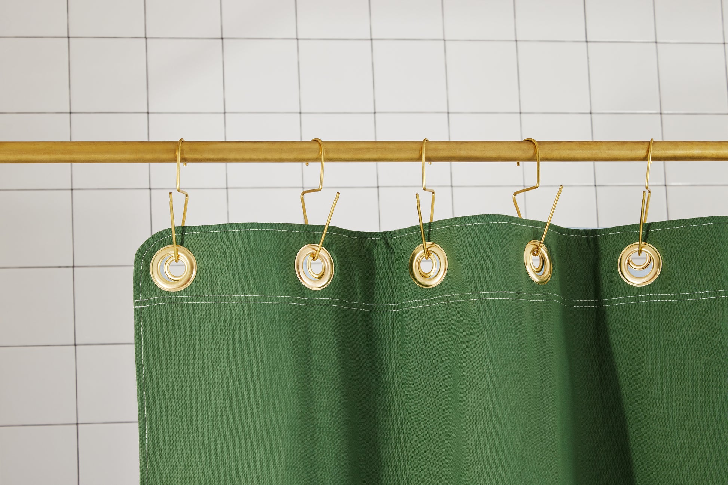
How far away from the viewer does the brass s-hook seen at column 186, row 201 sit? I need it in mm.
About 635 millimeters

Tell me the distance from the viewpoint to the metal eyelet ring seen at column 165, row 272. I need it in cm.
About 64.2 centimeters

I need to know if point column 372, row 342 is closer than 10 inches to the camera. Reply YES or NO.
NO

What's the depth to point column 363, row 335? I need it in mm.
About 686 millimeters

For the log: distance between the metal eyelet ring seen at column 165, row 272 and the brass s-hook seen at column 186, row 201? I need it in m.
About 0.056 meters

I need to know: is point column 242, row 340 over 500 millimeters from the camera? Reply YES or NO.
YES

